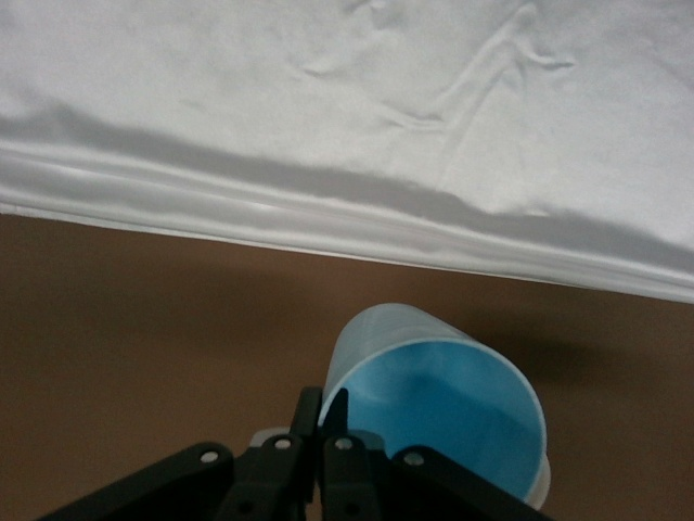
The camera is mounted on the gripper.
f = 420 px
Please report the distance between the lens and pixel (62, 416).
About 381 mm.
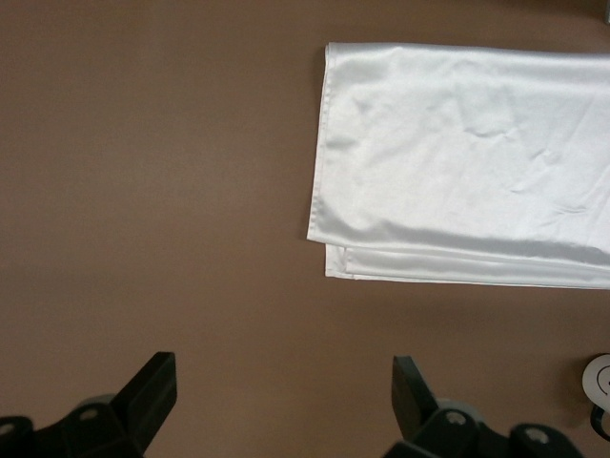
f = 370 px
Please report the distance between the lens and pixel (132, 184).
About 586 mm.
